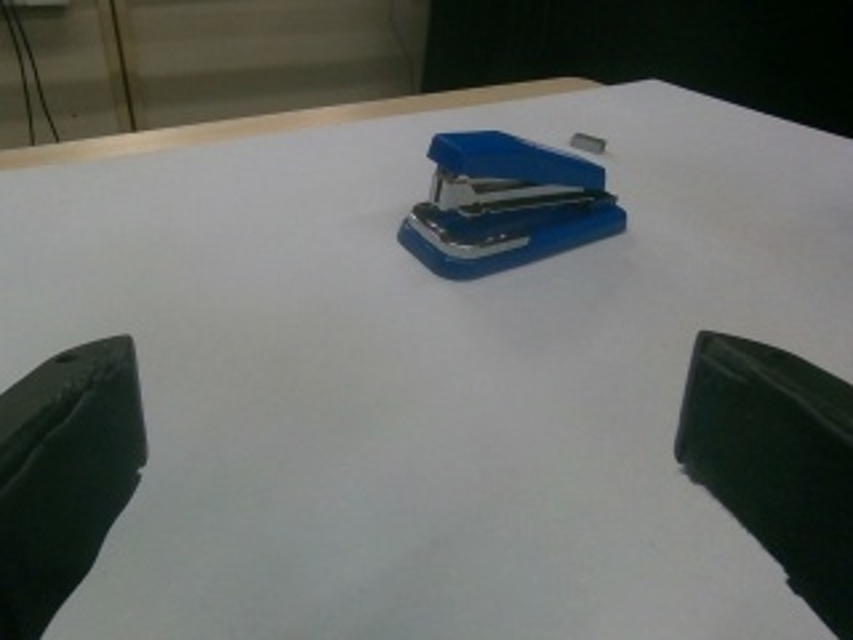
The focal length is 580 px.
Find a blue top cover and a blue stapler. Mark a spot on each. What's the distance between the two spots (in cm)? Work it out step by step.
Blue top cover: at (478, 153), depth ≈ 27.1 cm
Blue stapler: at (523, 206), depth ≈ 30.2 cm
Gap across the image ≈ 3.6 cm
Depth gap = 30.2 − 27.1 = 3.1 cm
Straight-line distance = √(gap across the image² + depth gap²) = √(3.6² + 3.1²) = 4.8 cm
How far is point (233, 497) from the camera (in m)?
0.182
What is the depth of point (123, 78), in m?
1.359
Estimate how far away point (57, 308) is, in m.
0.253
